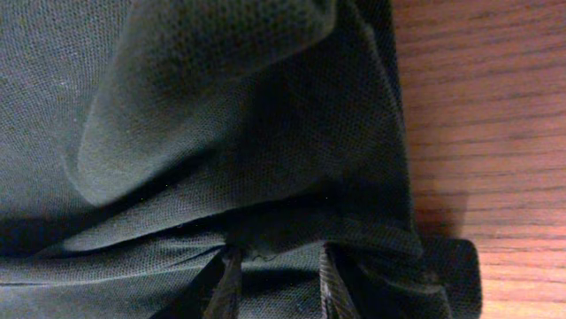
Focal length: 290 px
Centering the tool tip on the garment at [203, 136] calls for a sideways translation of 2.1 centimetres left.
